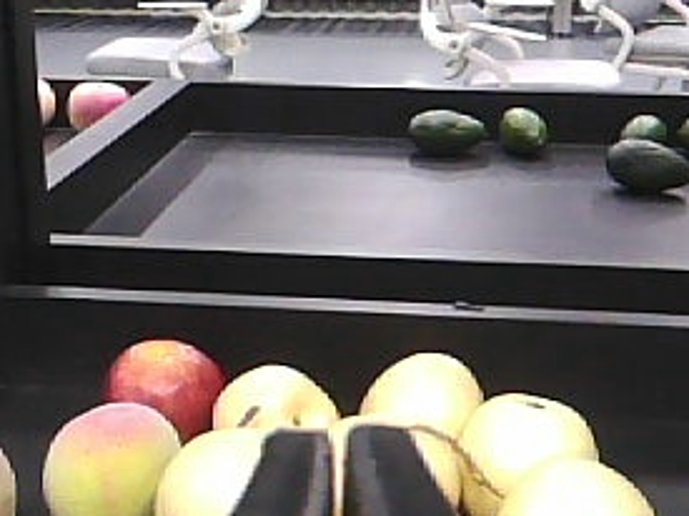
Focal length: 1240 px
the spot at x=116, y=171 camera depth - 1280 millimeters
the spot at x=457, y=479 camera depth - 669 millimeters
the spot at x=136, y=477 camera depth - 679 millimeters
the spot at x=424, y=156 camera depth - 1521 millimeters
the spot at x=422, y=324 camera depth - 841 millimeters
